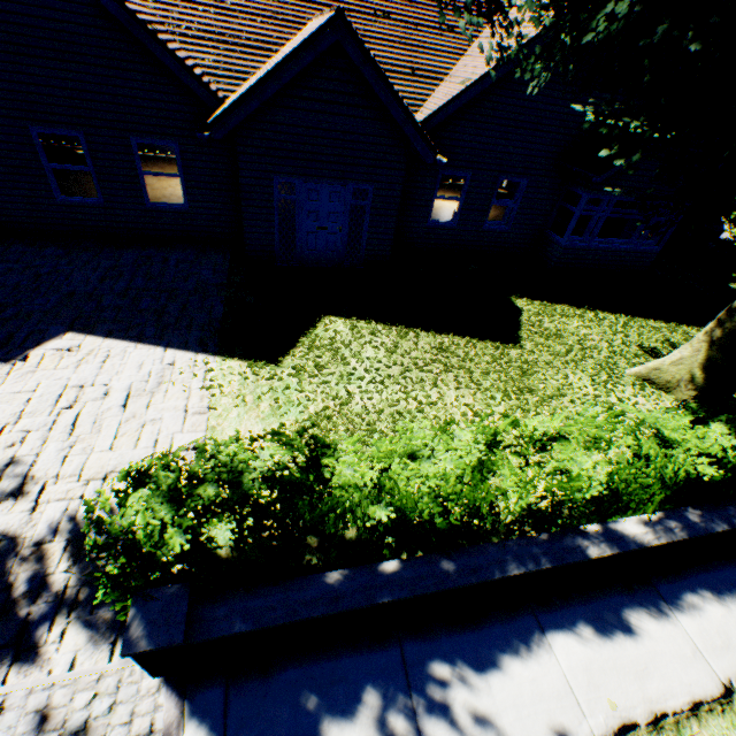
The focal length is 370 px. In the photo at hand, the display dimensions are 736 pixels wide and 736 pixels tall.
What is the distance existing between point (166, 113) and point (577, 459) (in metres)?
10.9

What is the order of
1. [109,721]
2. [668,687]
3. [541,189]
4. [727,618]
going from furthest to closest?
[541,189]
[727,618]
[668,687]
[109,721]

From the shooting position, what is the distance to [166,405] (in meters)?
6.00

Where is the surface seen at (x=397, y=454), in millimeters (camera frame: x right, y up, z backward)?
(300, -889, -3768)

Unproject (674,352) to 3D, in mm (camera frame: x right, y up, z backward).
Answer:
(6542, 331, -7855)

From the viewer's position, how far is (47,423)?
214 inches

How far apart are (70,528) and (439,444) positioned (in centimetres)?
447

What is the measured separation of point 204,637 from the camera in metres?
3.15

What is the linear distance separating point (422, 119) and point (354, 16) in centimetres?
361

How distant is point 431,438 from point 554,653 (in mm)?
2689

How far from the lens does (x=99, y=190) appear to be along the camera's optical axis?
9273mm

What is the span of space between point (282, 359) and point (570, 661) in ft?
19.8

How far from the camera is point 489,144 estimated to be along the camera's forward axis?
10641mm

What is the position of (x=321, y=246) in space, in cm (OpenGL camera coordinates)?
(-131, 342, -1038)

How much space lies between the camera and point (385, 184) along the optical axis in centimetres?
963

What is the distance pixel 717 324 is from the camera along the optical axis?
23.6 ft

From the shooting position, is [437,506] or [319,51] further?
[319,51]

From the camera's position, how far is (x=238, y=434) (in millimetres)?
3484

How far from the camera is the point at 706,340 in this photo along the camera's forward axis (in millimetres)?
7352

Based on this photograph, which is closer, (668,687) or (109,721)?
(109,721)

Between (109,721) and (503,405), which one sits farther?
(503,405)

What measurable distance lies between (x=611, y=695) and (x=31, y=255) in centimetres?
1331

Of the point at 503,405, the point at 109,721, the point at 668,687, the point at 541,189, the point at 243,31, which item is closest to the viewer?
the point at 109,721
